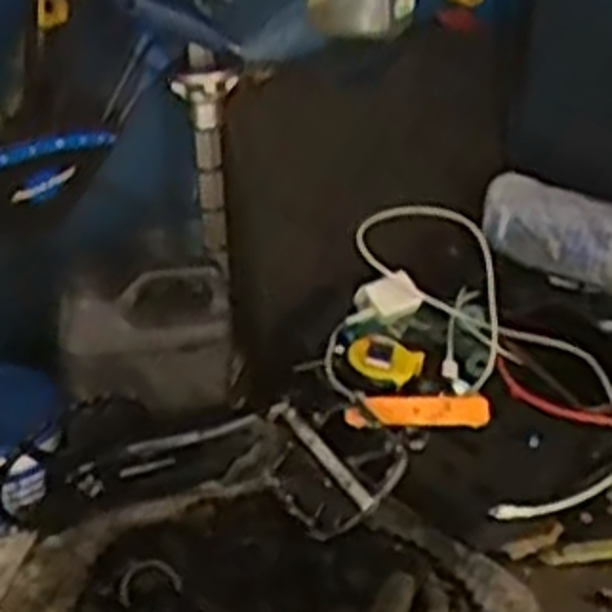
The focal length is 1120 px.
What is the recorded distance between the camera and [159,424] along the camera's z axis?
2.882ft

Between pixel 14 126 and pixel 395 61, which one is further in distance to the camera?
pixel 395 61

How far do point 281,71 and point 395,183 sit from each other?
151 mm

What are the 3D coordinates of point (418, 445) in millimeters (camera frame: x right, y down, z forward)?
(87, 107, 878)

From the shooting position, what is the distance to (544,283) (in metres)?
1.04

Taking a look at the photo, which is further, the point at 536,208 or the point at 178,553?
the point at 536,208

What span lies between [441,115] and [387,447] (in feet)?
1.01

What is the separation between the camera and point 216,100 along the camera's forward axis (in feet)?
2.77

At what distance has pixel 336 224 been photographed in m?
1.02

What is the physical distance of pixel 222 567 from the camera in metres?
0.83

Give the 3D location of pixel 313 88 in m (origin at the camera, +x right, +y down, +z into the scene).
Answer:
(0.006, -0.182, 0.930)

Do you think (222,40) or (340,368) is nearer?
(222,40)

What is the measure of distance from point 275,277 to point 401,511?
10.81 inches

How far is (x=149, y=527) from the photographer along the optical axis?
2.831 ft

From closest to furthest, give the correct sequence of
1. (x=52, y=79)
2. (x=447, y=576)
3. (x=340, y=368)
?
(x=52, y=79) → (x=447, y=576) → (x=340, y=368)

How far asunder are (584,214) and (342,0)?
0.46 m

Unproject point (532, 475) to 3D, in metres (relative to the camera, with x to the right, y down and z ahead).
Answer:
(0.170, 0.127, 0.856)

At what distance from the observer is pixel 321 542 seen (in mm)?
846

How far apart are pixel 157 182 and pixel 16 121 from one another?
0.14 m

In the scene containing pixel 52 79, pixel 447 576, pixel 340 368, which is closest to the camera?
pixel 52 79

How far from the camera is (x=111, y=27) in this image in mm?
752

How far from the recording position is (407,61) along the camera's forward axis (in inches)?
36.34

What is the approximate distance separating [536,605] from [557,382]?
0.18 metres
